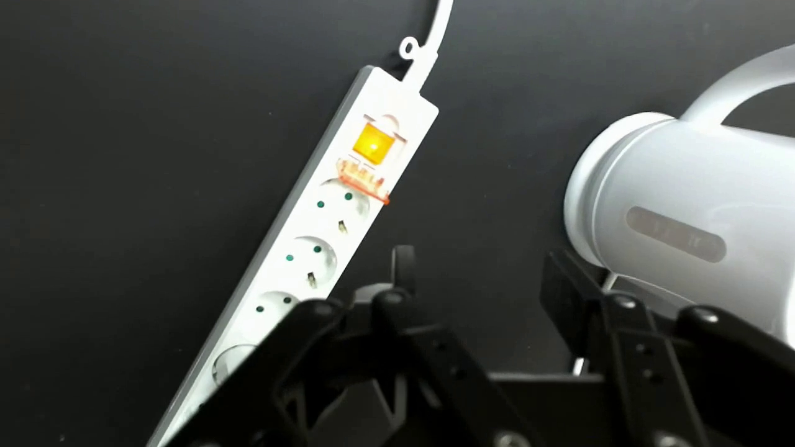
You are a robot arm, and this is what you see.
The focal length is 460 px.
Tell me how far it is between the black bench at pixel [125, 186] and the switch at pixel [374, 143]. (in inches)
6.1 in

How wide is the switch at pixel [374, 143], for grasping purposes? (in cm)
2.0 cm

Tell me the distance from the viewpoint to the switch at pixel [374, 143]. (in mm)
277 mm

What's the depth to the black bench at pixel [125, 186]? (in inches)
11.1 in

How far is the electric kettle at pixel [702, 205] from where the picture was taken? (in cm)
26.8 cm

